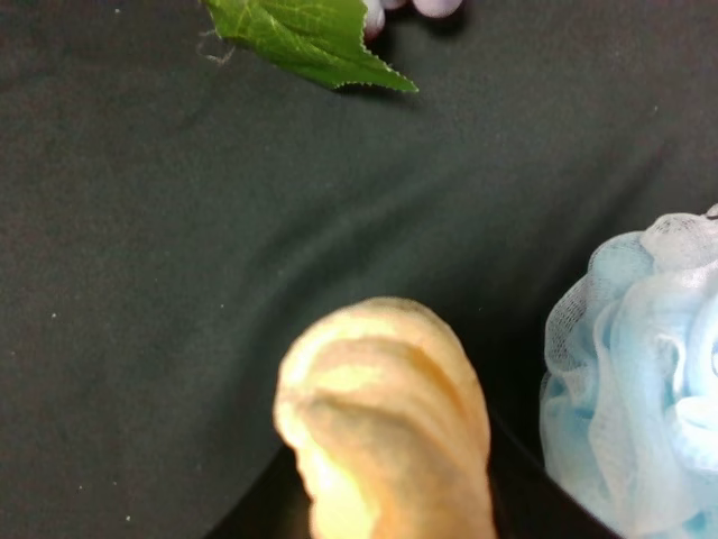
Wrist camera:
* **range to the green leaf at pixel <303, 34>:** 0.22 meters
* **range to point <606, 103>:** 0.29 meters
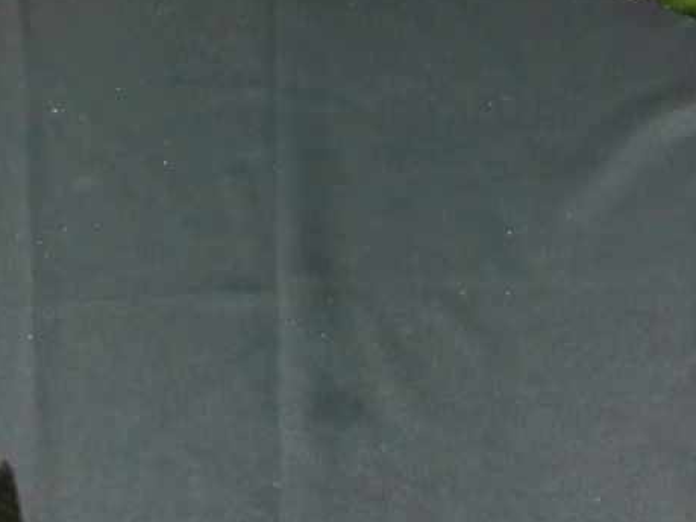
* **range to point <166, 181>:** 0.42 meters
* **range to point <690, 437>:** 0.36 meters
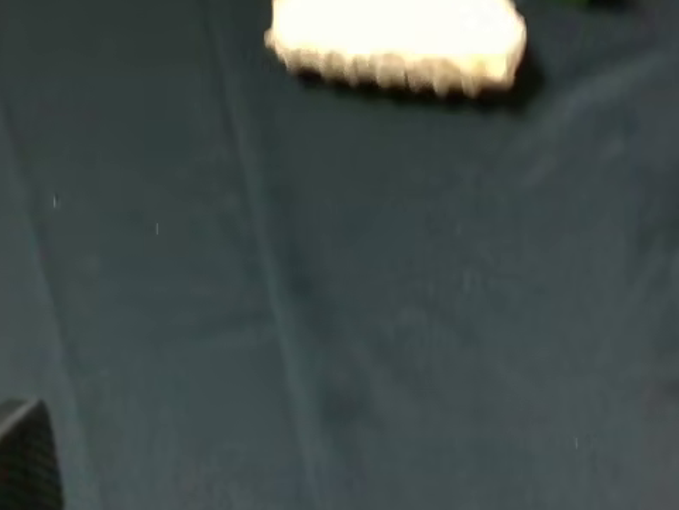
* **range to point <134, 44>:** 0.53 meters
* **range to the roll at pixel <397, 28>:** 0.46 meters
